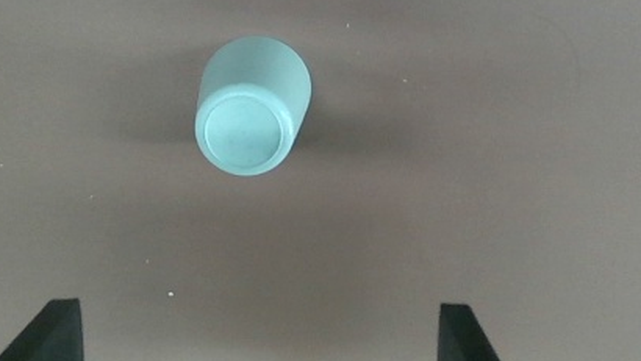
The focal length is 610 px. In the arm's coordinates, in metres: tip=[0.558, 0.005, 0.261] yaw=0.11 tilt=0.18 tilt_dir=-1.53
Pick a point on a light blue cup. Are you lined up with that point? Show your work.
Light blue cup: pixel (257, 80)
Spot straight below the gripper: (287, 112)
Gap right in the picture ≈ -0.017 m
Gap up in the picture ≈ 0.015 m
Picture right, in the arm's axes = (cos(yaw), sin(yaw)) = (cos(0.11), sin(0.11)) = (0.994, 0.110)
Picture up, in the arm's axes = (-sin(yaw), cos(yaw)) = (-0.110, 0.994)
Move = gap right × picture right + gap up × picture up = -0.017 × (0.994, 0.110) + 0.015 × (-0.110, 0.994) = (-0.019, 0.013) m
Target = tip + move = (0.558, 0.005) + (-0.019, 0.013) = (0.539, 0.018) m
Distance to move = √((-0.019)² + 0.013²) = 0.023 m
Lined up (within 0.02 m)? 0.023 ≥ 0.02, so no
